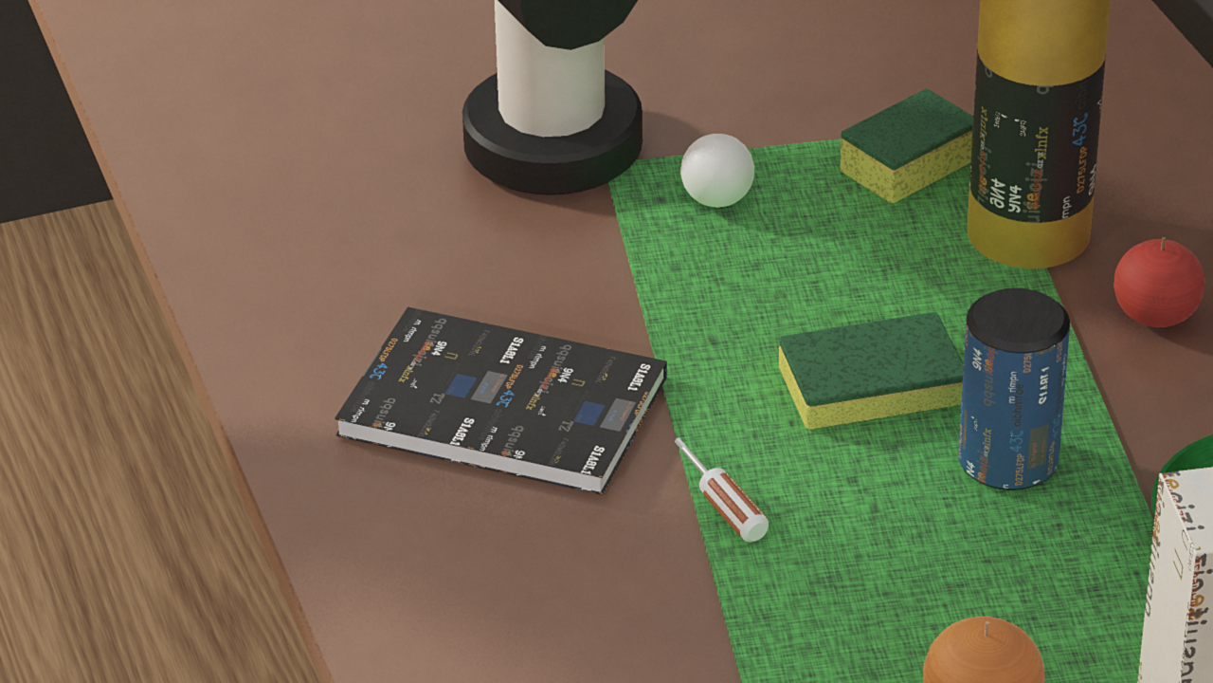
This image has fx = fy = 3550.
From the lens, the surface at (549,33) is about 2.5 metres away.
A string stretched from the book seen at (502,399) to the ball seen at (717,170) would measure 0.3 metres.
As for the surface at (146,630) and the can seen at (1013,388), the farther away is the surface at (146,630).
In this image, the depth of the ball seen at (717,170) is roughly 2.5 metres.
